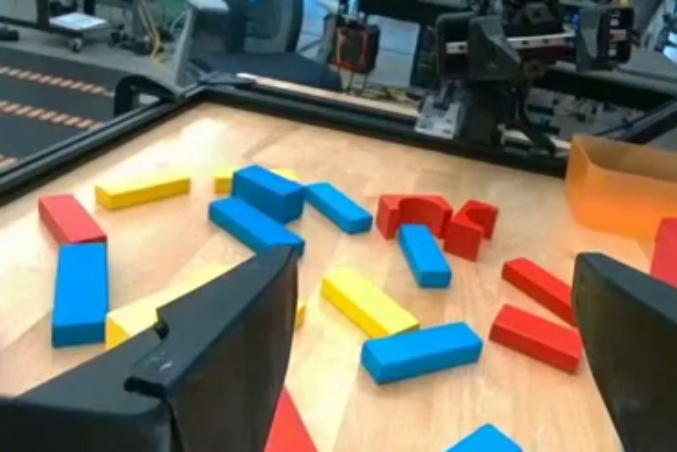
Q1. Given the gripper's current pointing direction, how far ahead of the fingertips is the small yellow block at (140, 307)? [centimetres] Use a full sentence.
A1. To be level with the small yellow block at (140, 307), the gripper must still advance 18.8 centimetres.

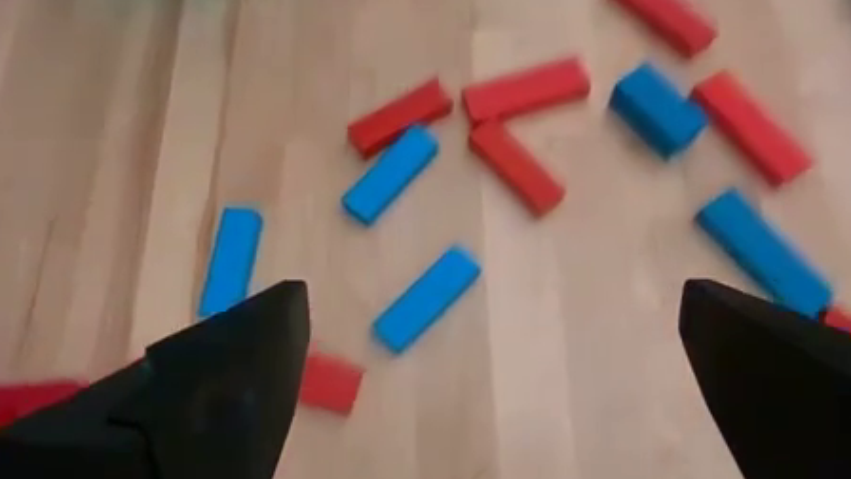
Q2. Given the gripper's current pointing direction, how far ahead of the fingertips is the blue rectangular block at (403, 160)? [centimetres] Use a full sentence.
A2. To be level with the blue rectangular block at (403, 160), the gripper must still advance 31.0 centimetres.

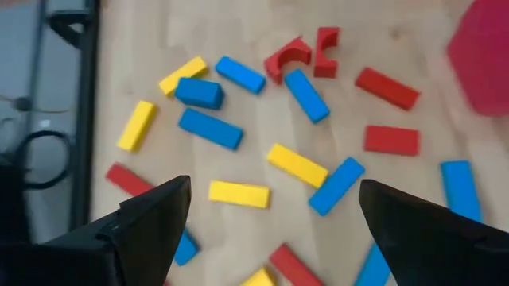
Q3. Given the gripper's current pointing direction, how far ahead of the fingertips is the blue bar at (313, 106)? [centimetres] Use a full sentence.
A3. To be level with the blue bar at (313, 106), the gripper must still advance 23.7 centimetres.

